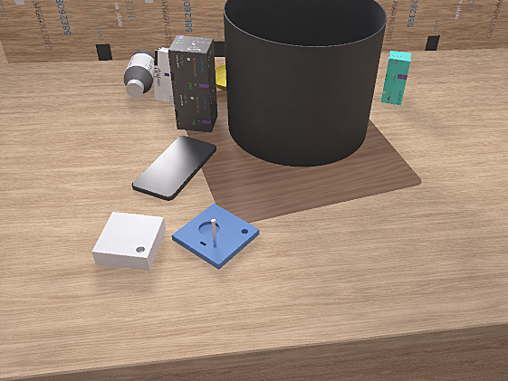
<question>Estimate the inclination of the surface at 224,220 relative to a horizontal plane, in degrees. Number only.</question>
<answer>0</answer>
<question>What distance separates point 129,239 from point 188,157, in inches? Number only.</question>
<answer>8</answer>
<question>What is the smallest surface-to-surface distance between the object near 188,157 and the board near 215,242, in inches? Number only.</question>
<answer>2</answer>
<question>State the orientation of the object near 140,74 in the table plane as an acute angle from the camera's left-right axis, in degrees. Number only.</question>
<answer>89</answer>
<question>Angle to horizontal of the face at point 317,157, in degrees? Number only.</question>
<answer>89</answer>
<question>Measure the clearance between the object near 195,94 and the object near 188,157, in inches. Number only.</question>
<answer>1</answer>
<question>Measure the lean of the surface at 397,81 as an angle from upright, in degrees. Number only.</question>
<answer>0</answer>
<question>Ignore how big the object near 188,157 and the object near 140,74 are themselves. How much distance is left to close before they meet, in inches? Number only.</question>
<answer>5</answer>
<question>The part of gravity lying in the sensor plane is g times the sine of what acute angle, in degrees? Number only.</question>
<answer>49</answer>
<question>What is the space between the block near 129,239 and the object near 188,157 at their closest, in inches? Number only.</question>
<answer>2</answer>
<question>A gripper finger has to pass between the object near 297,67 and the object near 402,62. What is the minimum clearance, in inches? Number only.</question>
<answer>2</answer>
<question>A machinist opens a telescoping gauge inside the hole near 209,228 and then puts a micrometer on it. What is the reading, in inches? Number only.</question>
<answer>1</answer>
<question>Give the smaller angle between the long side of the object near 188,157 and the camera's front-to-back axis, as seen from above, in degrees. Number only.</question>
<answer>25</answer>
